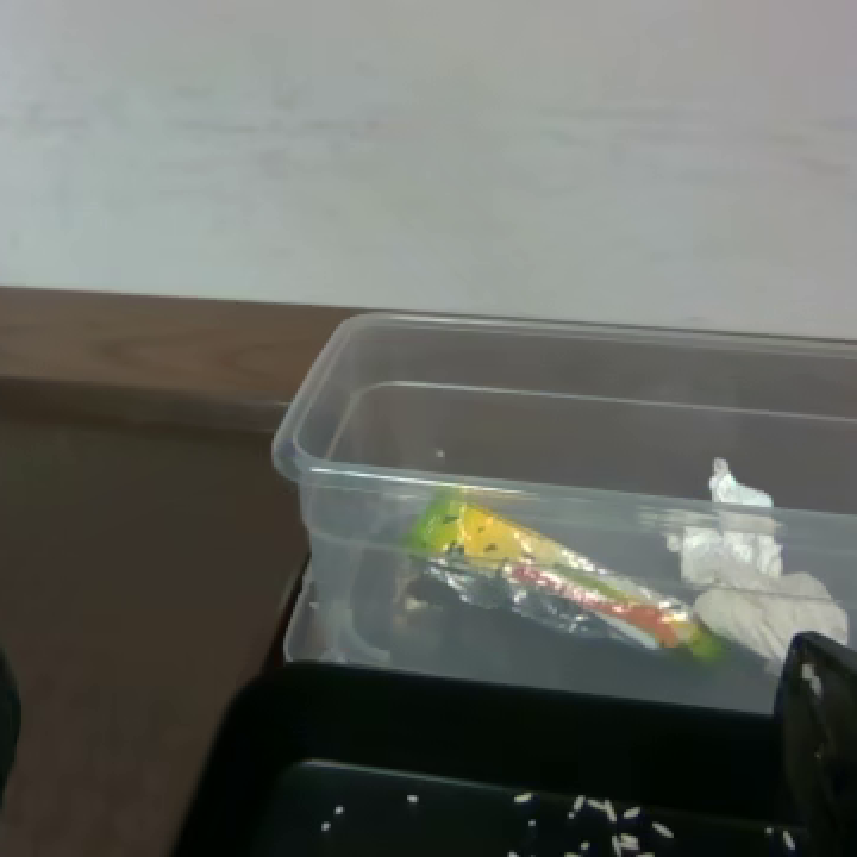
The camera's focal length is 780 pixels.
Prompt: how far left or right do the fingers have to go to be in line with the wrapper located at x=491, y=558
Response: 3.9 centimeters right

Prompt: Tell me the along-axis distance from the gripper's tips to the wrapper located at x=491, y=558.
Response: roughly 16.2 centimeters

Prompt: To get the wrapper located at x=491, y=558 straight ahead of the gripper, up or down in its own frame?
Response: down

